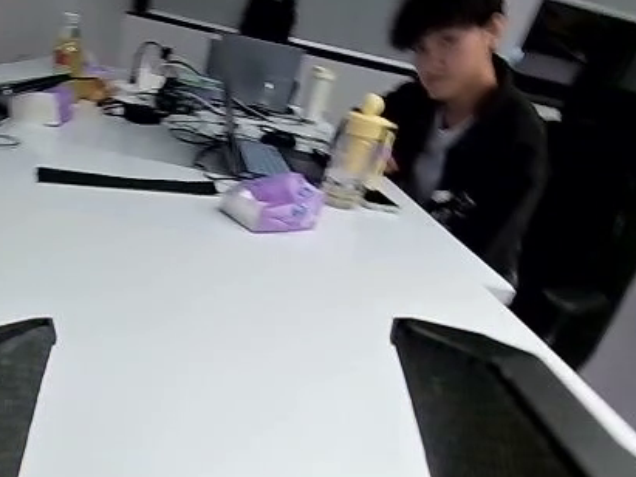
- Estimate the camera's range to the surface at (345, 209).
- Looks like 815 mm.
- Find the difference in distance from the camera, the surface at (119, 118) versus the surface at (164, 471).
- It's 759 mm deeper.
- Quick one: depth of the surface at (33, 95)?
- About 803 mm from the camera.
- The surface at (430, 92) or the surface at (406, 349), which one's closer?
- The surface at (406, 349), by the look of it.
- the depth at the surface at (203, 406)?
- Somewhere near 302 mm.
